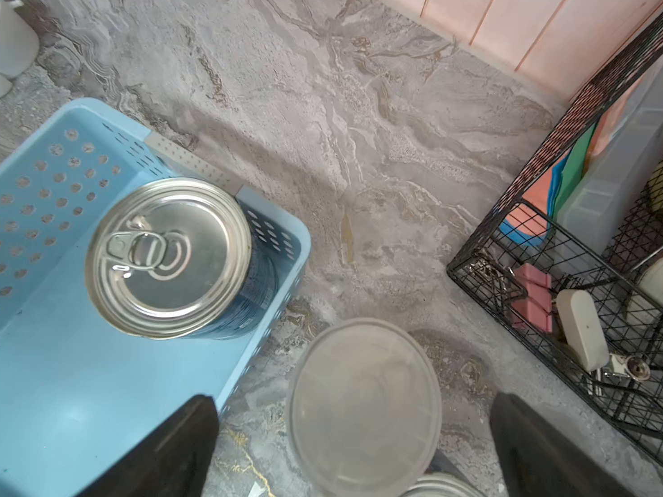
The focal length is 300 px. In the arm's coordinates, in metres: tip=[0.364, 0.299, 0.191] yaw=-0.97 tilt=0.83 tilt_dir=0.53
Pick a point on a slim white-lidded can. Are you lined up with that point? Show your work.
Slim white-lidded can: at (366, 411)
Where the gripper would land if lowered vertically: (355, 398)
Offset right in the picture ≈ 0.004 m
Offset up in the picture ≈ -0.004 m
Picture right, in the arm's axes = (cos(yaw), sin(yaw)) = (cos(-0.97), sin(-0.97)) = (0.565, -0.825)
Picture up, in the arm's axes = (-sin(yaw), cos(yaw)) = (0.825, 0.565)
Move = offset right × picture right + offset up × picture up = 0.004 × (0.565, -0.825) + (-0.004) × (0.825, 0.565) = (-0.001, -0.006) m
New position = tip + move = (0.364, 0.299) + (-0.001, -0.006) = (0.363, 0.293) m
Length of the move = √((-0.001)² + (-0.006)²) = 0.006 m
Lined up (within 0.02 m)? 0.006 < 0.02, so yes
